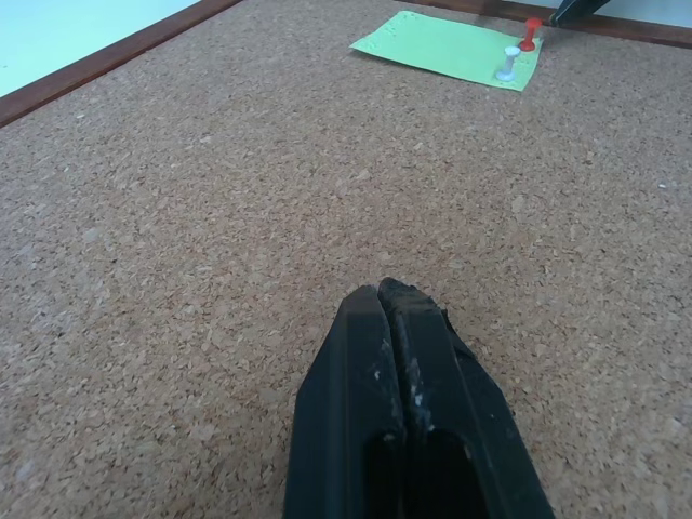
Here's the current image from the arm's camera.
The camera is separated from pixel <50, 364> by 3.9 in.
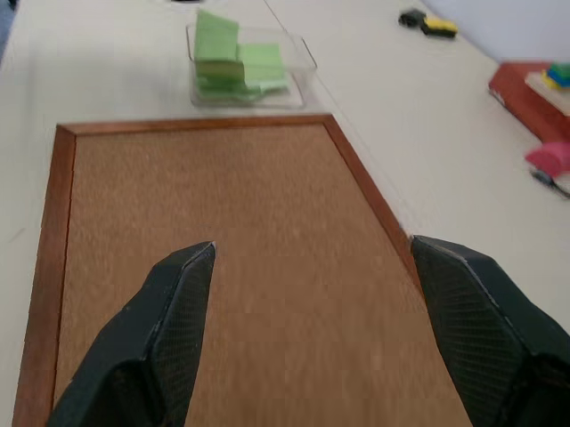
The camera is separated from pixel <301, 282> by 10.5 in.
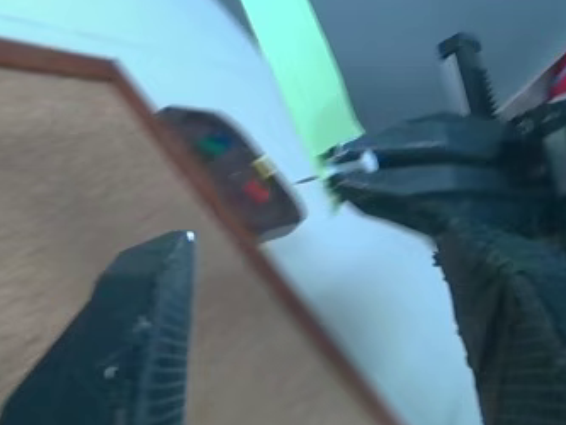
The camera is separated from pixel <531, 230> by 8.5 in.
